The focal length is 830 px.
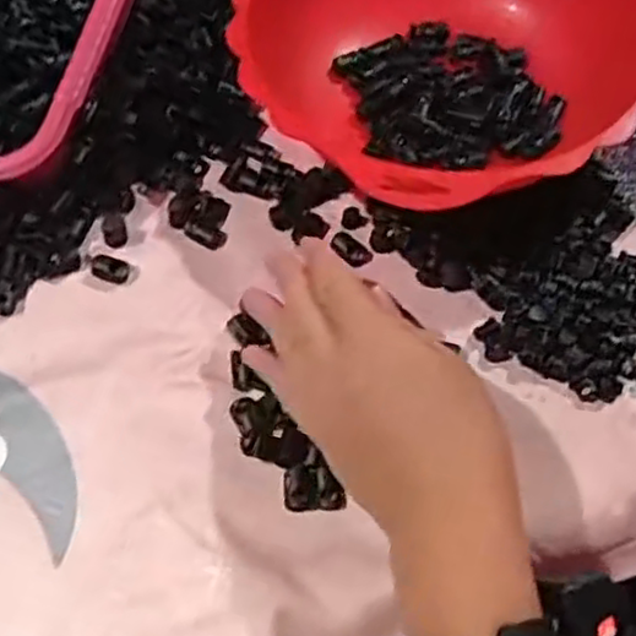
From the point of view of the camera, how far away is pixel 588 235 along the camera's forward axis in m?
0.47

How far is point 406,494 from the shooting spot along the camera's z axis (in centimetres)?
33.1

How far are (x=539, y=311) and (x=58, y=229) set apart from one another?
0.28 metres

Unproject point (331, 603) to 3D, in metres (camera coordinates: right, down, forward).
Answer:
(0.007, 0.132, 0.398)

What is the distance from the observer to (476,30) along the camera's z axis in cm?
54.6

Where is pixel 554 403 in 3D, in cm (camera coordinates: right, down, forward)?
(12.4, 4.5, 43.5)

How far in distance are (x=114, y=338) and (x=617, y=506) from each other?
0.28m

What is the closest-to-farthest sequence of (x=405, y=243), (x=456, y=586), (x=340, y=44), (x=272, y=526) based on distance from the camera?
(x=456, y=586) → (x=272, y=526) → (x=405, y=243) → (x=340, y=44)

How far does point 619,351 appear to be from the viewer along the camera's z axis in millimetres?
443

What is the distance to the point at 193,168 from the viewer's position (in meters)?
0.52

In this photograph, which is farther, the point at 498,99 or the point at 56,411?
the point at 498,99

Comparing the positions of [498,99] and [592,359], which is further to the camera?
[498,99]

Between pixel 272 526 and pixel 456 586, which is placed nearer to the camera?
pixel 456 586

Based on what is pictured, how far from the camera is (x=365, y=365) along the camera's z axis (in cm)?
36.2

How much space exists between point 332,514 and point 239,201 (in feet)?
0.64

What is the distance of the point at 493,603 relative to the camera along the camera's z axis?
311 millimetres

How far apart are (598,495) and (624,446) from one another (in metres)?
0.03

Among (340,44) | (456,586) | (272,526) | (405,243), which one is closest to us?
(456,586)

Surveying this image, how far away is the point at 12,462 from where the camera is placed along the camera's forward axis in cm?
43.2

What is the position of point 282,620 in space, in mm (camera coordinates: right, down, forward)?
(-16, 139, 395)

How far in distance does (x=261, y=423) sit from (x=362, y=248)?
0.12 meters

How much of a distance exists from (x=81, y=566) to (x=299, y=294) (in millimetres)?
165

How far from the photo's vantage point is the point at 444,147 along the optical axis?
0.50 metres
